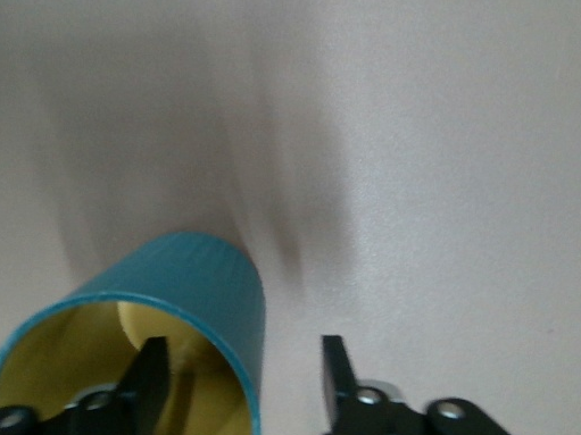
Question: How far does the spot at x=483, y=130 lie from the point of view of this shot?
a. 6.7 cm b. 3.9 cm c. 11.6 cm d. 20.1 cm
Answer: d

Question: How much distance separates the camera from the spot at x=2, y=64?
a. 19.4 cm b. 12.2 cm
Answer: a

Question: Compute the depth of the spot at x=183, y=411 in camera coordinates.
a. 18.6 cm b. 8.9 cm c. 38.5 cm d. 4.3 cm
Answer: a

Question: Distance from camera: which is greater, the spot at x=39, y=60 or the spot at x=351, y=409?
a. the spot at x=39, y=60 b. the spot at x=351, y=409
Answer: a

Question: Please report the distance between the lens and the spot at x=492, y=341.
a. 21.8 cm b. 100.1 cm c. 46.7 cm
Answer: a

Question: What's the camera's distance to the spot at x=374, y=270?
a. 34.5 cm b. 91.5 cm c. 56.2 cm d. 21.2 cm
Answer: d

